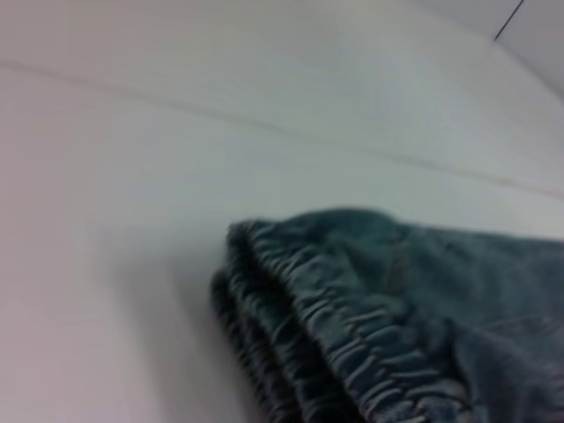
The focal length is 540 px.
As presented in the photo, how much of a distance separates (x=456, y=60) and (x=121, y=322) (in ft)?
2.670

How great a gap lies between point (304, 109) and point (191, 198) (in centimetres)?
19.5

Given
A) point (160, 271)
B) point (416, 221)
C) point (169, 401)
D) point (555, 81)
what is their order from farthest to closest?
point (555, 81)
point (416, 221)
point (160, 271)
point (169, 401)

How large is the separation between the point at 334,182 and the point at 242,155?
7.4 centimetres

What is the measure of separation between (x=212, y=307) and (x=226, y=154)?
0.436 ft

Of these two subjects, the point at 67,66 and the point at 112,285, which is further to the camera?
the point at 67,66

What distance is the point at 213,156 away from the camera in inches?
13.61

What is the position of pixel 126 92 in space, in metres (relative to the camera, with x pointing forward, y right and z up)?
(0.356, -0.098, 0.080)

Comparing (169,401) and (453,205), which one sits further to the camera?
(453,205)

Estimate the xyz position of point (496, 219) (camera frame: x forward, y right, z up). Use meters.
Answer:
(0.482, 0.196, -0.005)

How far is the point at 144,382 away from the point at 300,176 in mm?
204

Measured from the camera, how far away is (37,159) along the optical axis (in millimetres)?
271

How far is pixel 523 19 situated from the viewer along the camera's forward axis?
109.3 centimetres

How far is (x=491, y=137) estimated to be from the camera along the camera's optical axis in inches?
26.00

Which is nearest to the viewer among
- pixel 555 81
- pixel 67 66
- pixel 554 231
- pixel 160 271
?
pixel 160 271

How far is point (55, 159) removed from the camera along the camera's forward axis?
0.277 meters

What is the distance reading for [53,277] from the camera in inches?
8.84

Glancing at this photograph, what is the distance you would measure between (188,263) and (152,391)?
0.239 feet

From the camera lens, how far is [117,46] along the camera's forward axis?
396mm

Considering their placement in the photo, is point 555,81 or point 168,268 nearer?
point 168,268

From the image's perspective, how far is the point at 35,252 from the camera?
0.230 meters

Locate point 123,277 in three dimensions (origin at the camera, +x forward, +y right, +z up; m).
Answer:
(0.240, -0.068, -0.028)

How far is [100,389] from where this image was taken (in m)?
0.198
